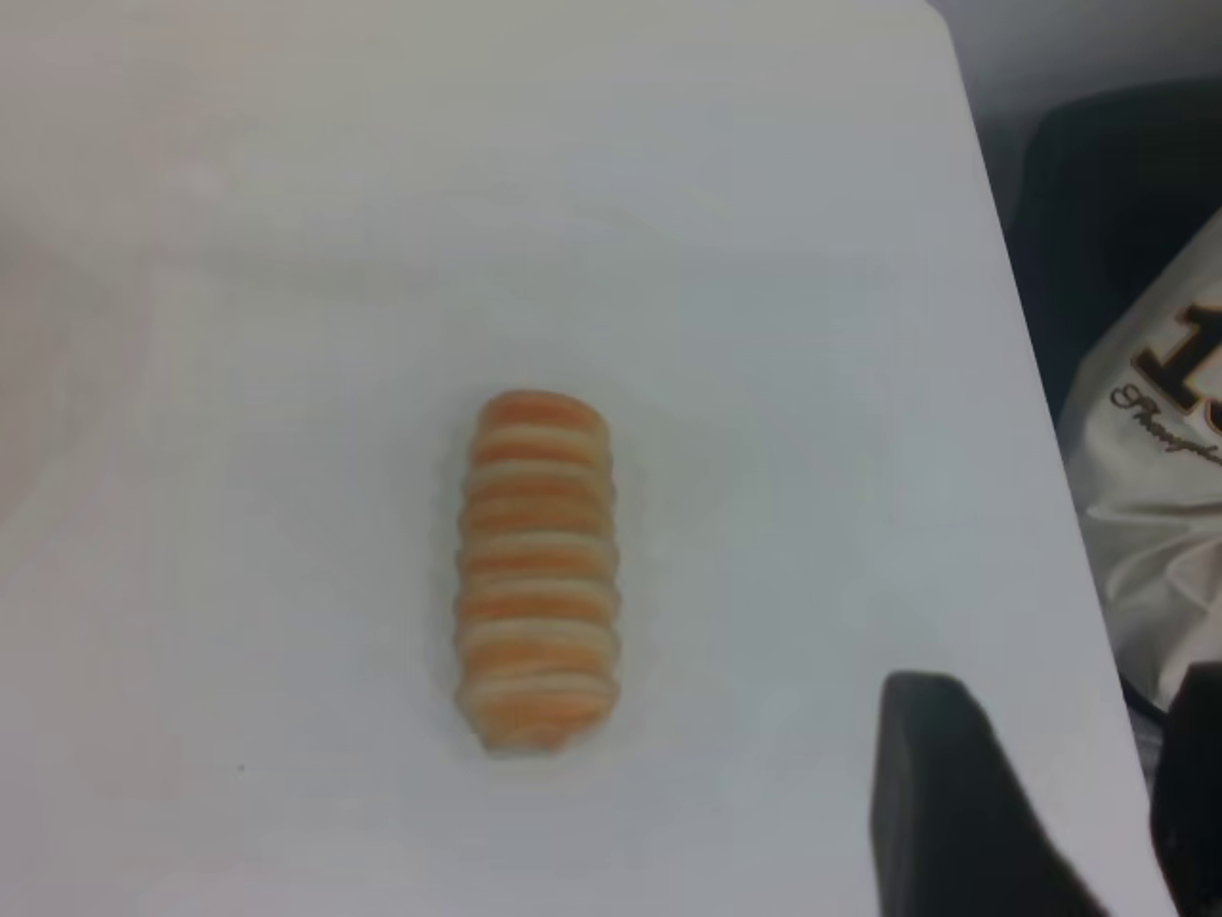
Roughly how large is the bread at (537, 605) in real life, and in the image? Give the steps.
Actual size ≈ 13.9 cm
Endpoints: (537, 392), (537, 749)
Size in the image = 749 − 392 = 357 px
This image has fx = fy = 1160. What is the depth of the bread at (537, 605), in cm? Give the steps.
Depth = focal length × actual size ÷ size in the image = 1160 × 13.9 ÷ 357 = 45.2 cm
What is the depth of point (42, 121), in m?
0.54
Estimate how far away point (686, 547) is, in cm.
48.7
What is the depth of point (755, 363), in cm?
53.1
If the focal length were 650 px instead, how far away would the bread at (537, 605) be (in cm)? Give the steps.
Depth = focal length × actual size ÷ size in the image = 650 × 13.9 ÷ 357 = 25.3 cm
